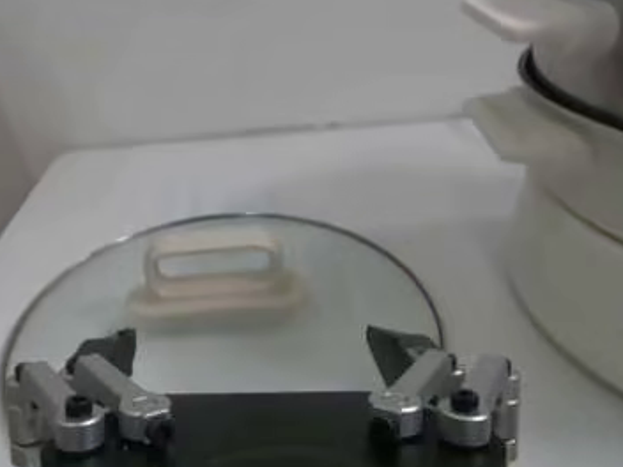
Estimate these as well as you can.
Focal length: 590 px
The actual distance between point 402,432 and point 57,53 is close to 23.8 inches.
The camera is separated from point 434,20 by 25.2 inches.
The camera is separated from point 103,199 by 22.0 inches.
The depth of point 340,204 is 20.9 inches.
